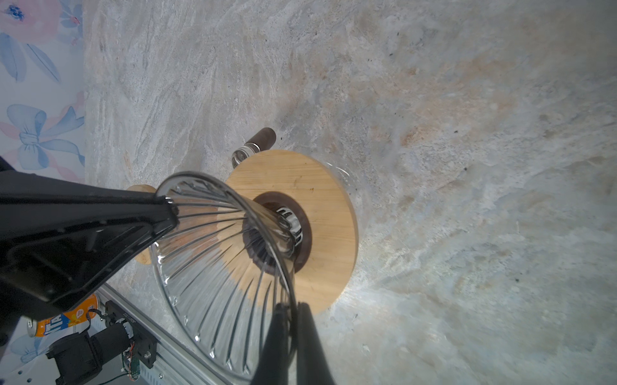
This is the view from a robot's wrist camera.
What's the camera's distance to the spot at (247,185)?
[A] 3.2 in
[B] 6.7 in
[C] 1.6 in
B
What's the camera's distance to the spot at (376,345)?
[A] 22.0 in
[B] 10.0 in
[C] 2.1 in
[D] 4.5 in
B
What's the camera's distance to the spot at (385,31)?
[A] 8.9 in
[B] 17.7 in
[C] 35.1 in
A
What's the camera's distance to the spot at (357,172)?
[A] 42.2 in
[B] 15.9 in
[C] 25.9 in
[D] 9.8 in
D
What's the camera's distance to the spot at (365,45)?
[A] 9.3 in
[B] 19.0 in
A
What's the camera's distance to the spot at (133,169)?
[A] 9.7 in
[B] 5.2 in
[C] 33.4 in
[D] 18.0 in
D
